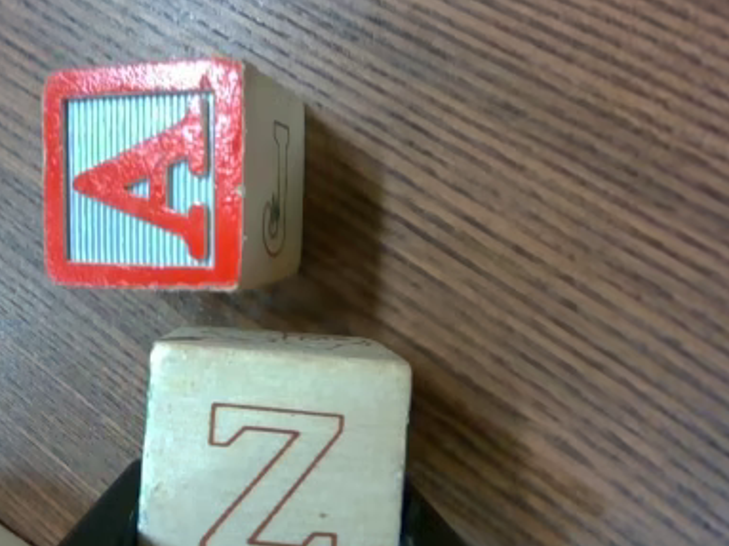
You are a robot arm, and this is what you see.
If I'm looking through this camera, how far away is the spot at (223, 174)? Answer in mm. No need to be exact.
approx. 76 mm
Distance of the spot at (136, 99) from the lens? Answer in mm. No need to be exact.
approx. 77 mm
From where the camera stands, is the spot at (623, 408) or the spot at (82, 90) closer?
the spot at (82, 90)
